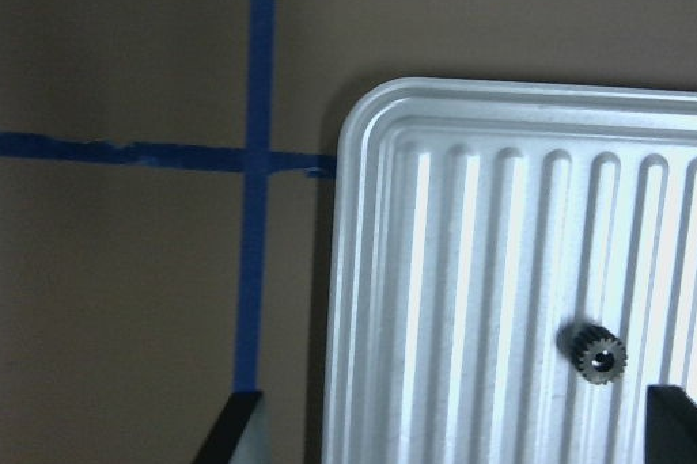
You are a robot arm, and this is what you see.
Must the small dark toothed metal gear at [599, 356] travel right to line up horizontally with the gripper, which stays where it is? No.
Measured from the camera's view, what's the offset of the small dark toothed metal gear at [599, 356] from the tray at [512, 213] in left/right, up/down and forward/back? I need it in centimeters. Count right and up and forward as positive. [3.7, -6.0, 0.2]
